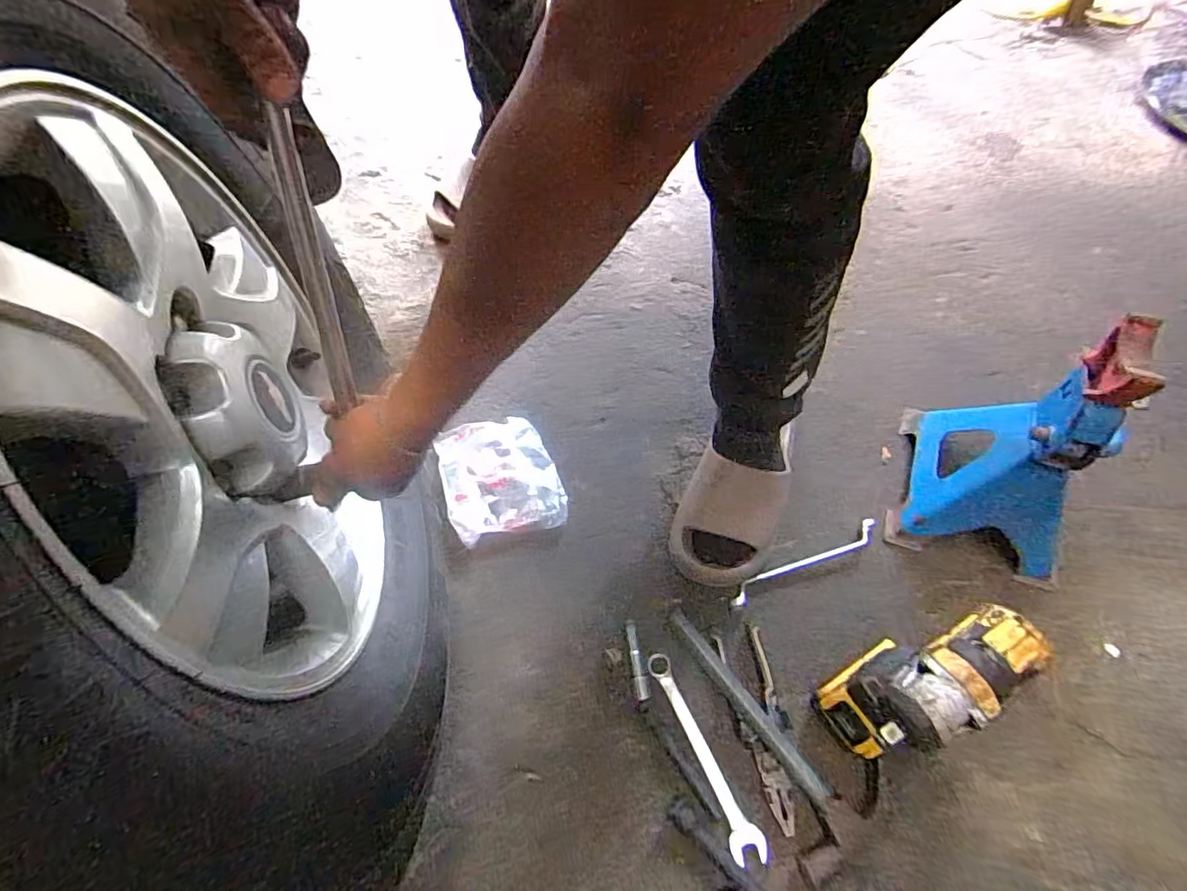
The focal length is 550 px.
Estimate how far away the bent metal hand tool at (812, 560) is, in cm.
67.9
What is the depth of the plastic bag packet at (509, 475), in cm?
76.1
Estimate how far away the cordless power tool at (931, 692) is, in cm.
50.5
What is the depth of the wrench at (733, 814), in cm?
60.2
